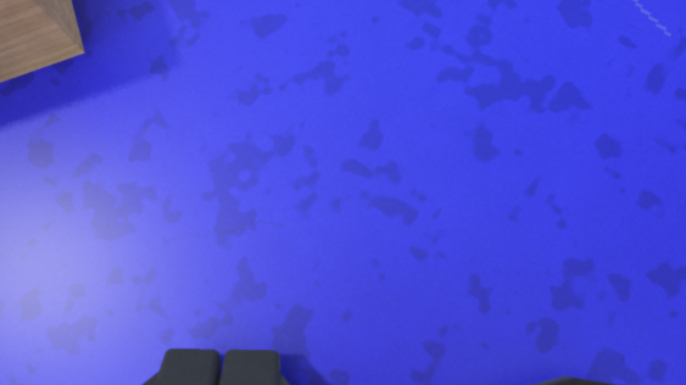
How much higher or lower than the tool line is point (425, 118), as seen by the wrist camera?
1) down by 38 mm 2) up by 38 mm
2
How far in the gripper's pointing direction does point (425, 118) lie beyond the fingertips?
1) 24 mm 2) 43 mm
1
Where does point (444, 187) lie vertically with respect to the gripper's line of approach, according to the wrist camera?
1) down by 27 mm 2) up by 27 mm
2
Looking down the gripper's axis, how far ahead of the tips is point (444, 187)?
17 mm
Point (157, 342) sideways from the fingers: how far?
Left by 12 mm
